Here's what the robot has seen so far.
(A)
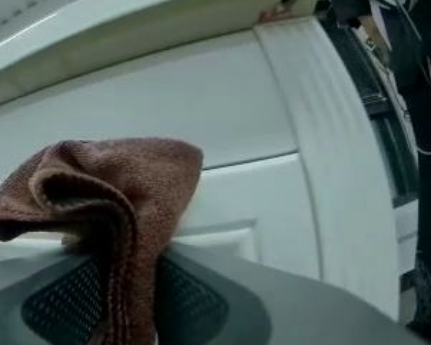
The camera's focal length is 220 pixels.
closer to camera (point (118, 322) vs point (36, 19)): Point (118, 322).
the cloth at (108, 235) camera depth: 9 centimetres.
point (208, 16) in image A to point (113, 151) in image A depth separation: 4 centimetres.
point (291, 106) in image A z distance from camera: 13 centimetres.
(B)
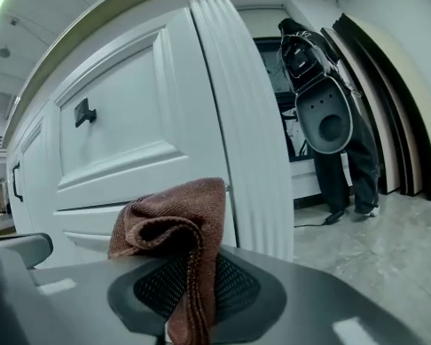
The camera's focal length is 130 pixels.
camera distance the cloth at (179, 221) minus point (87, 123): -5 centimetres.
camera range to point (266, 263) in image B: 7 centimetres.
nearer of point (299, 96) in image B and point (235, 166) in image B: Point (235, 166) in image B.
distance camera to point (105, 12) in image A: 11 centimetres.
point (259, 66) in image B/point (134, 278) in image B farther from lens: Point (259, 66) in image B.
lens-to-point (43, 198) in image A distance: 7 centimetres.
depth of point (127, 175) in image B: 12 centimetres.
